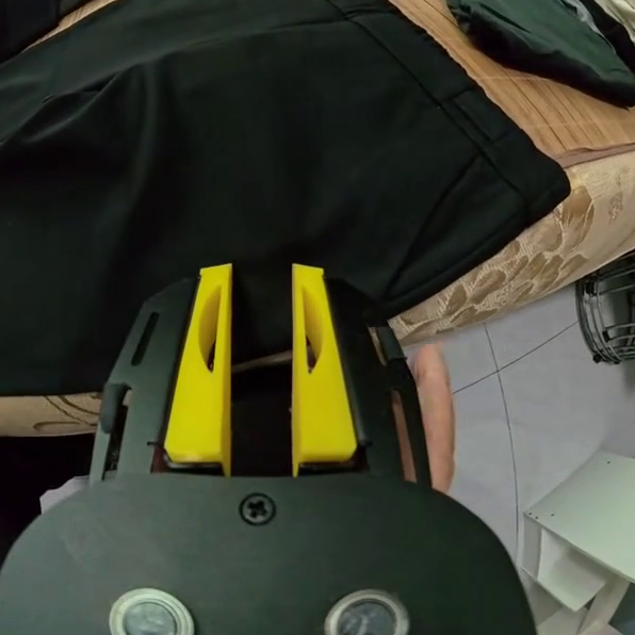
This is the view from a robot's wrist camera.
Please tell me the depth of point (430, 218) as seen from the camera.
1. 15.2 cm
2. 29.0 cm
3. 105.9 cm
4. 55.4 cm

1. 15.2 cm

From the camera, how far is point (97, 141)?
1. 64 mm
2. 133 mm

2. 133 mm

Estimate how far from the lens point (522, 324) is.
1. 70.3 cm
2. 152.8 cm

1. 70.3 cm

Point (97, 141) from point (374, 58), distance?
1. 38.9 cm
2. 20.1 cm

2. 20.1 cm

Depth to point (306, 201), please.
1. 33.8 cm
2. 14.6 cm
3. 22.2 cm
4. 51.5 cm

2. 14.6 cm

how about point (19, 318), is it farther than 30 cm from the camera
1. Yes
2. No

2. No

